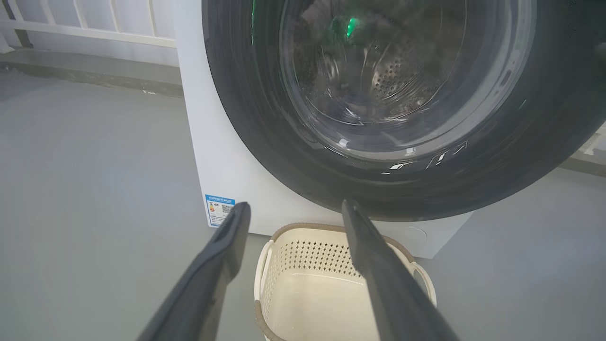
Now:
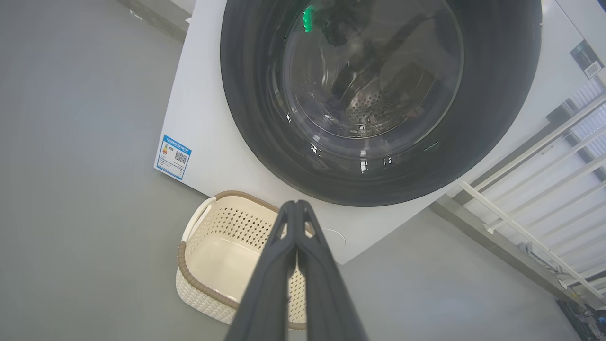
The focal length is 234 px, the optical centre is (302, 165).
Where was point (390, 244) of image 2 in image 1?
[477, 213]
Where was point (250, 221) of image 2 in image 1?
[315, 248]
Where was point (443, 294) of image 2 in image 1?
[563, 247]
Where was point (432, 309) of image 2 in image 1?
[557, 270]
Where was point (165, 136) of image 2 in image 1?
[207, 195]
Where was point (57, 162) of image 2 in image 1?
[123, 254]
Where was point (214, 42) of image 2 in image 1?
[208, 87]
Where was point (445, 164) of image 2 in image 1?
[520, 106]
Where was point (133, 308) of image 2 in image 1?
out of view
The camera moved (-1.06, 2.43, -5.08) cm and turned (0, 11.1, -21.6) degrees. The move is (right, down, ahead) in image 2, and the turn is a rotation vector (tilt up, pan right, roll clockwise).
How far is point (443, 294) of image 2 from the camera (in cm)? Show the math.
In image 1: (563, 247)
Lens distortion: too large to triangulate
Depth ≈ 85.9 cm
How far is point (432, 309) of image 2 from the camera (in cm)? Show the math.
In image 1: (557, 270)
Lens distortion: too large to triangulate
Depth ≈ 76.5 cm
